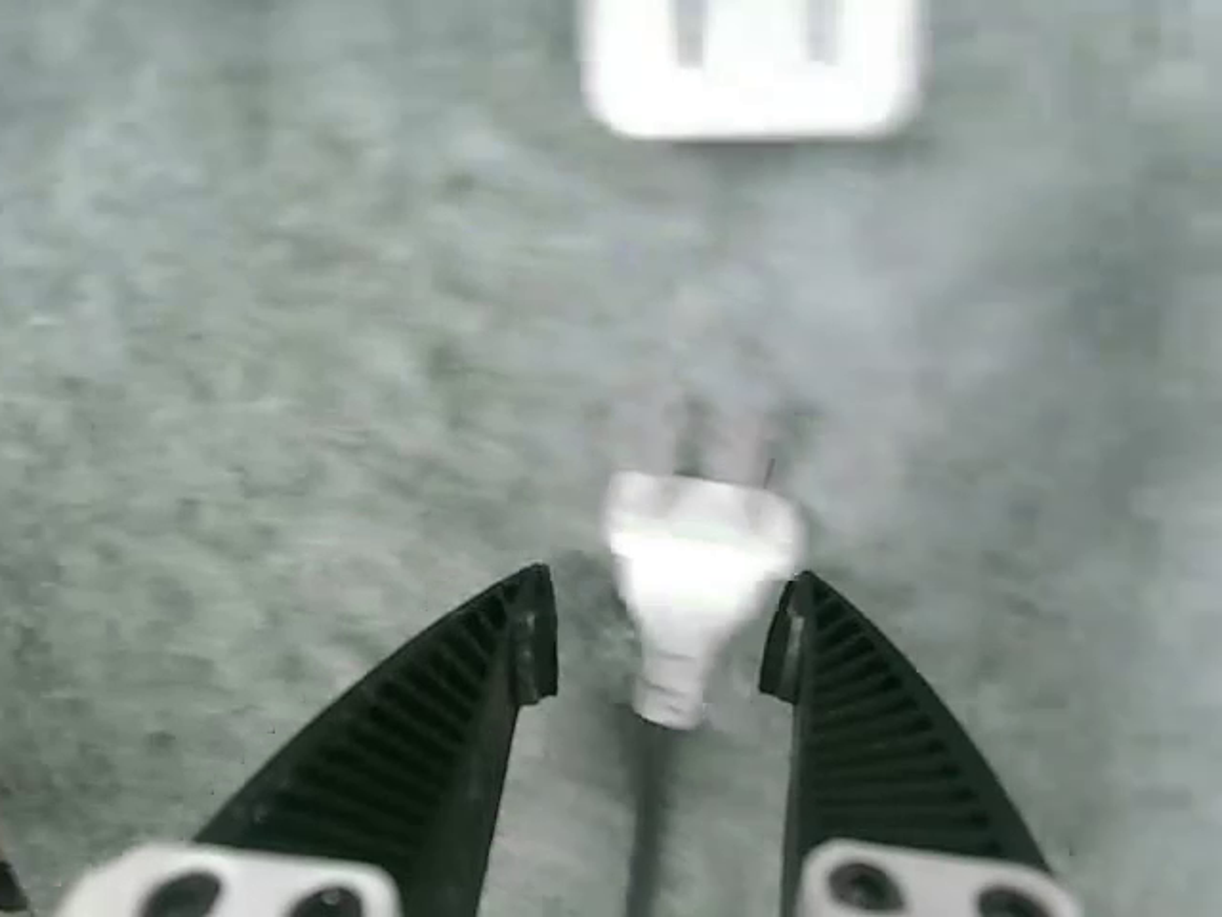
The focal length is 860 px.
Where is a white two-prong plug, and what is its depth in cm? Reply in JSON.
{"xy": [697, 562], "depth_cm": 11.0}
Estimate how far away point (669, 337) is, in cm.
11.1
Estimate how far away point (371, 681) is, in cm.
9.9
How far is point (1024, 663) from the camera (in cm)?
13.1
